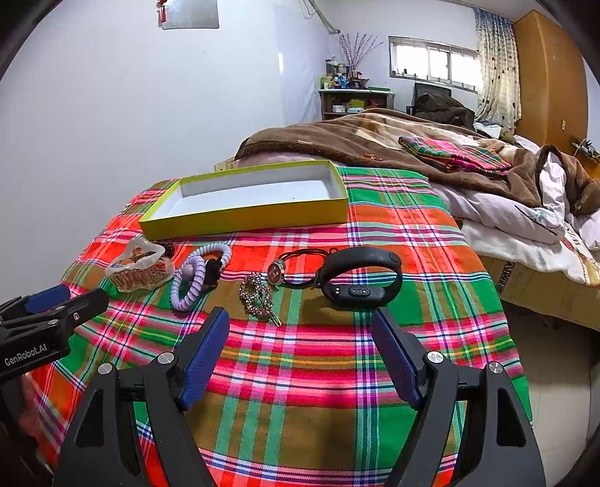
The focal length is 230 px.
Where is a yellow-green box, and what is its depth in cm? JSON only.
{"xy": [305, 193], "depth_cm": 33.7}
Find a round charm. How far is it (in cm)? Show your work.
Position in the image: (276, 271)
Edges: (274, 285), (277, 259)
Apparent size = sqrt((277 - 274)**2 + (285 - 259)**2) = 26 px
Physical size ~ 2.3 cm
Depth = focal length * physical size / apparent size = 230 * 2.3 / 26 = 20.3 cm
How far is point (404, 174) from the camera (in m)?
0.391
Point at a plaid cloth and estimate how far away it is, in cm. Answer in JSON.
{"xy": [300, 403], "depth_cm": 12.1}
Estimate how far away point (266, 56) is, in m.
1.239
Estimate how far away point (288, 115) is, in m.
1.694
